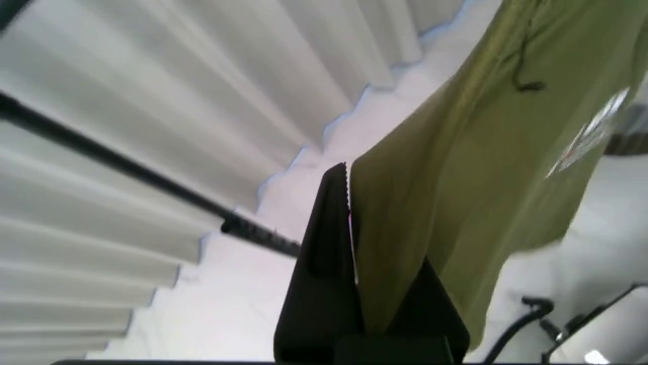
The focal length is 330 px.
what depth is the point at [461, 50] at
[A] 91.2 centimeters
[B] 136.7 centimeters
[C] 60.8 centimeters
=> [B] 136.7 centimeters
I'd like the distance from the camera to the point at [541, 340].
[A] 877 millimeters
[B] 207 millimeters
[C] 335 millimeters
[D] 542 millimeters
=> [A] 877 millimeters
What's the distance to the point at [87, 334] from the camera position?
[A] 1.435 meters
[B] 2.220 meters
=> [A] 1.435 meters
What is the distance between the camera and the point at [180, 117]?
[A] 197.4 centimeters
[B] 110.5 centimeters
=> [B] 110.5 centimeters
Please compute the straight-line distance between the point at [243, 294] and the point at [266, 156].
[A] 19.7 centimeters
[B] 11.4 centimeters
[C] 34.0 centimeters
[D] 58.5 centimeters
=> [D] 58.5 centimeters
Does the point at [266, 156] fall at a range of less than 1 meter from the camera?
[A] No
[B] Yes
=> [A] No
